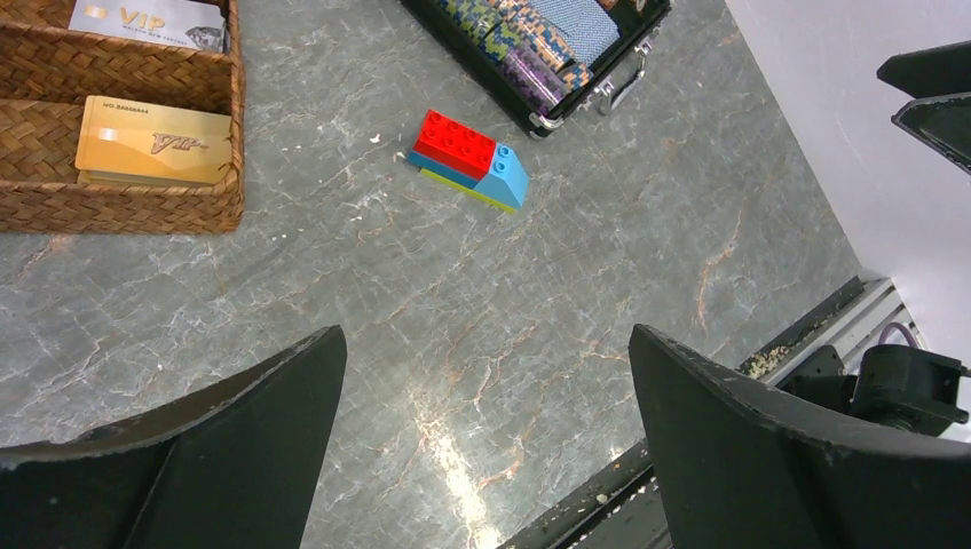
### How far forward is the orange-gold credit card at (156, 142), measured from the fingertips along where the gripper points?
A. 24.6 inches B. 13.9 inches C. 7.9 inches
C. 7.9 inches

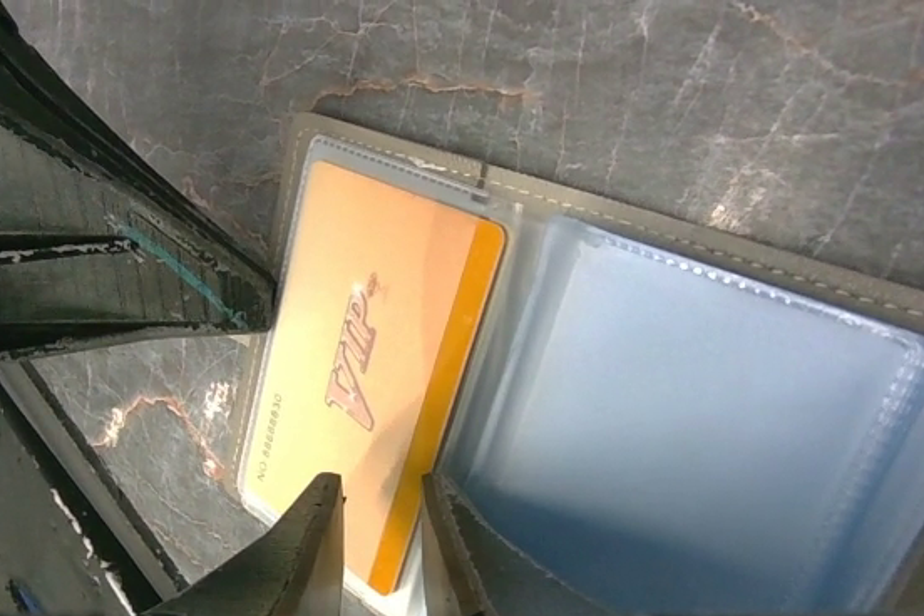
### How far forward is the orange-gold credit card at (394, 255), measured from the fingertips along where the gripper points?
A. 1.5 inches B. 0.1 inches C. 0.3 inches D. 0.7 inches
A. 1.5 inches

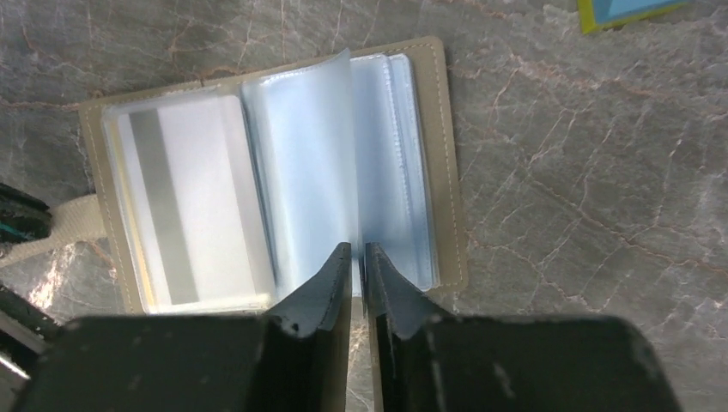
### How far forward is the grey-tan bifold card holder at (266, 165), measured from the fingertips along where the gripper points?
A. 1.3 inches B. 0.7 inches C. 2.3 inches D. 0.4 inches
A. 1.3 inches

